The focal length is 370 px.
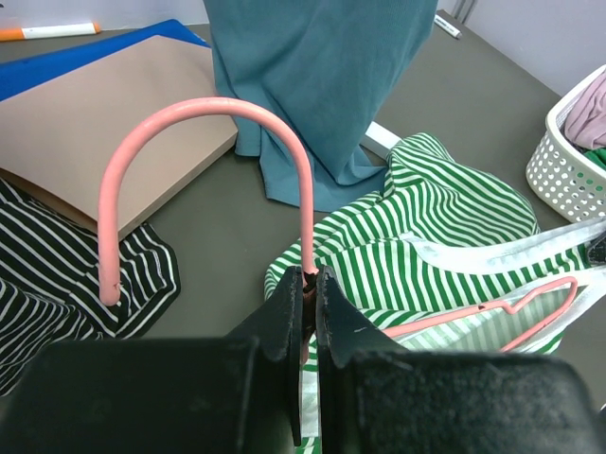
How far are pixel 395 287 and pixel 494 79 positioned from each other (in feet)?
1.796

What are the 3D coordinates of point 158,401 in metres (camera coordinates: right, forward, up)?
(-0.013, 0.031, -0.015)

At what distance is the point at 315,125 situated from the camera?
1.240ft

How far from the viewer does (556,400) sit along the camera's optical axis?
0.101 ft

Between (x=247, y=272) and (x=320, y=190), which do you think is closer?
(x=247, y=272)

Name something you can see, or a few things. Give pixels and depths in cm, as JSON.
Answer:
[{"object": "hook", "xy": [208, 109], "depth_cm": 8.6}]

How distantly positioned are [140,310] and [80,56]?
386mm

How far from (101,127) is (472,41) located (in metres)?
0.715

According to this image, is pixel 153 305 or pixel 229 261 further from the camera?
pixel 229 261

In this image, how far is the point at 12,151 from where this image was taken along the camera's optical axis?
1.086 feet

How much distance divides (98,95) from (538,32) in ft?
2.594

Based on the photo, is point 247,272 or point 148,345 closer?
point 148,345

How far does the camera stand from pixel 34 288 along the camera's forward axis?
274 millimetres

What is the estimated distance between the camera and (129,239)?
320 mm

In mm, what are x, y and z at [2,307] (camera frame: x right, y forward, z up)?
(-124, 149, -33)

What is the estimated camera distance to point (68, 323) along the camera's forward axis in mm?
211

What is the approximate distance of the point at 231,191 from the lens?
0.391 meters

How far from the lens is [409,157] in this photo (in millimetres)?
394
